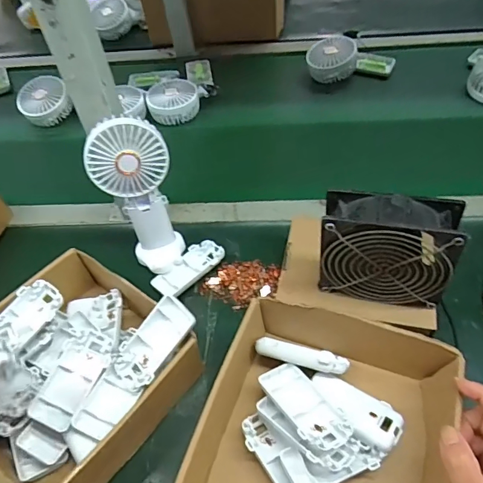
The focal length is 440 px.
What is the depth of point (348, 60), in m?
0.78
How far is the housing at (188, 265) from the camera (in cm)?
56.1
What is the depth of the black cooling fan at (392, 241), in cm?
42.7
